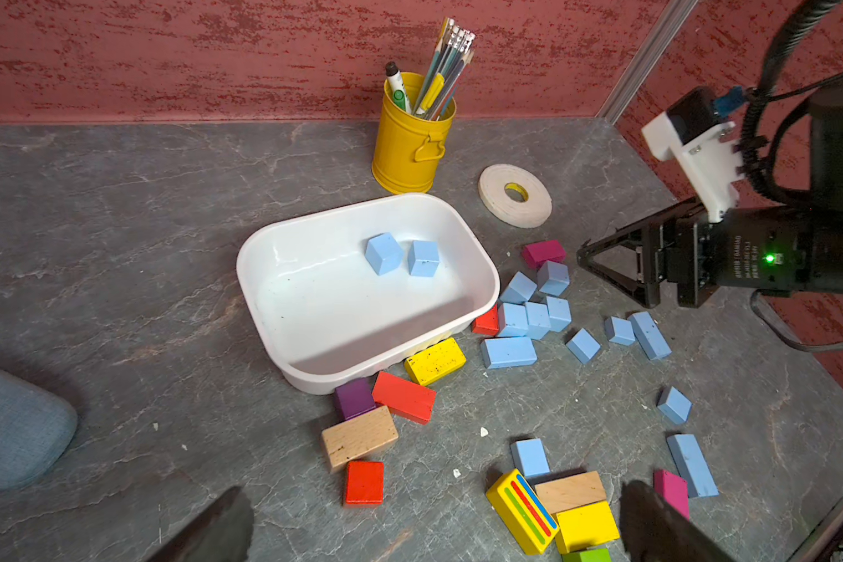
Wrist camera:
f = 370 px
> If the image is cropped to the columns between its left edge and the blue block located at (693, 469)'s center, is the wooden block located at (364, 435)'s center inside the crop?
Yes.
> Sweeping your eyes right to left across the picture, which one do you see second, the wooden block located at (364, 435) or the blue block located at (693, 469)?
The wooden block.
